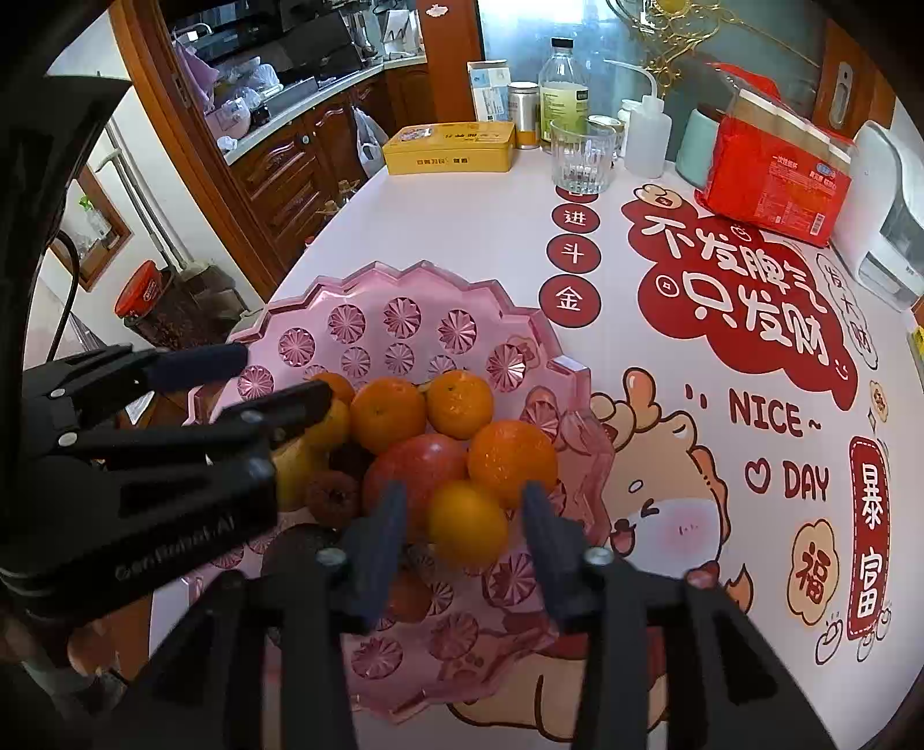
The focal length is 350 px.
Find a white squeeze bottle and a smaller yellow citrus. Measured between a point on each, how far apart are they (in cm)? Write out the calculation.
White squeeze bottle: at (647, 136), depth ~ 34.1 cm
Smaller yellow citrus: at (466, 522), depth ~ 14.5 cm
Difference in the image plane ~ 48.9 cm
Depth difference = 34.1 - 14.5 = 19.6 cm
Total distance = sqrt(difference in the image plane**2 + depth difference**2) = sqrt(48.9**2 + 19.6**2) = 52.7 cm
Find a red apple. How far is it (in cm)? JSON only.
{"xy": [416, 468], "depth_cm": 16.6}
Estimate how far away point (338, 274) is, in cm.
34.3
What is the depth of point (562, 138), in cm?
32.5
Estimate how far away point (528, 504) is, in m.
0.105
